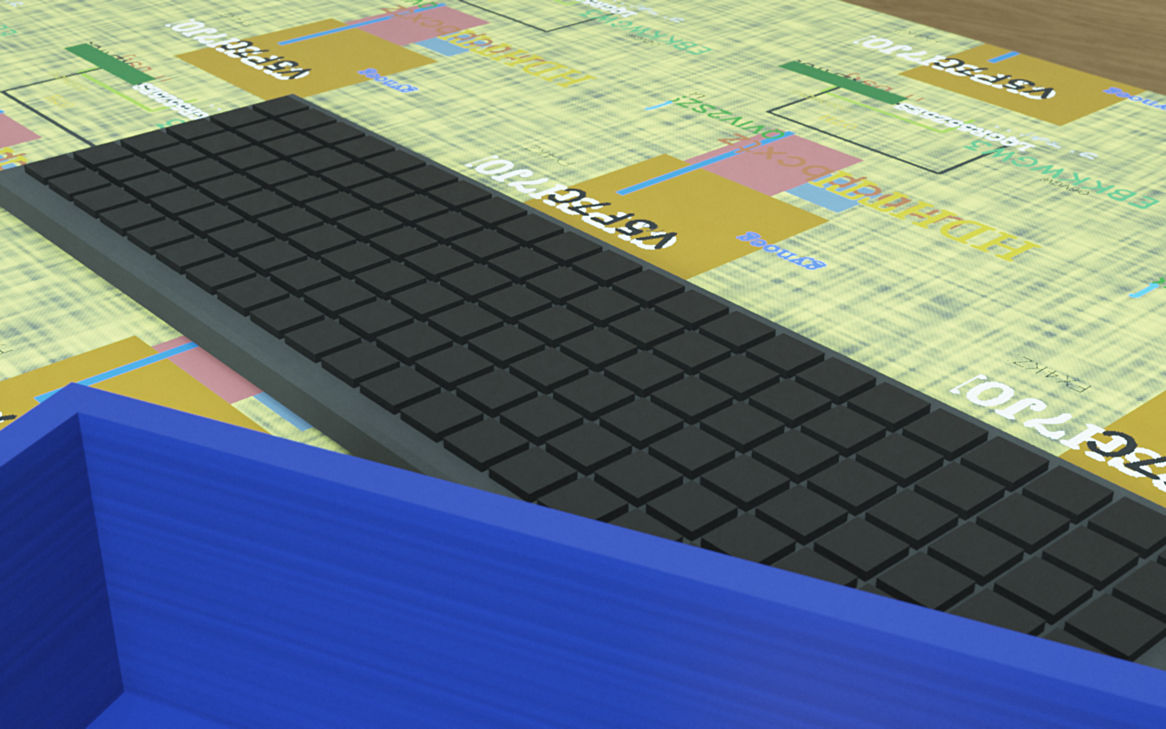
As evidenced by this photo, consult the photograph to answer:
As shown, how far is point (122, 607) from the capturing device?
35.0 centimetres

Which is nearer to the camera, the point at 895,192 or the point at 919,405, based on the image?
the point at 919,405

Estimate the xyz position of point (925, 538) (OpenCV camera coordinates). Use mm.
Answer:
(82, 42, 394)

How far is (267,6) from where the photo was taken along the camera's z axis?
2.676 ft

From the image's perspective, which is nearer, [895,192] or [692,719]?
[692,719]

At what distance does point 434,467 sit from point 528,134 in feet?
0.891

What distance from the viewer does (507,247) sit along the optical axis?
20.99 inches

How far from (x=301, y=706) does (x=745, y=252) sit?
0.918 feet

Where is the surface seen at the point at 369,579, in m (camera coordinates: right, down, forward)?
(-0.041, 0.041, 0.314)

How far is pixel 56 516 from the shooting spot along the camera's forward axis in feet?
1.079

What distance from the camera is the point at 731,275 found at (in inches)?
21.84

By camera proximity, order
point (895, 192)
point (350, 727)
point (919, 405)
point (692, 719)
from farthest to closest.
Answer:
1. point (895, 192)
2. point (919, 405)
3. point (350, 727)
4. point (692, 719)

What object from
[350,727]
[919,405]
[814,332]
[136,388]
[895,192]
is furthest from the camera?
[895,192]

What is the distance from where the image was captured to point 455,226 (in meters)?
0.547

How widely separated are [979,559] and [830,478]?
0.046 metres

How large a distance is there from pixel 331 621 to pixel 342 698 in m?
0.019

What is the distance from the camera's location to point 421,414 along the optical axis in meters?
0.441

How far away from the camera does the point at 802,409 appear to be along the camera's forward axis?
0.445 m

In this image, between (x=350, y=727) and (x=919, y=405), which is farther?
(x=919, y=405)

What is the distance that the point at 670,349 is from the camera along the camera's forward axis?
0.474 meters

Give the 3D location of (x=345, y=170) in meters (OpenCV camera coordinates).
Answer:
(-0.085, -0.069, 0.588)

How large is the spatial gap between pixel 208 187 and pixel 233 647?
0.269 meters

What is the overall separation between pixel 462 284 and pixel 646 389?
84mm
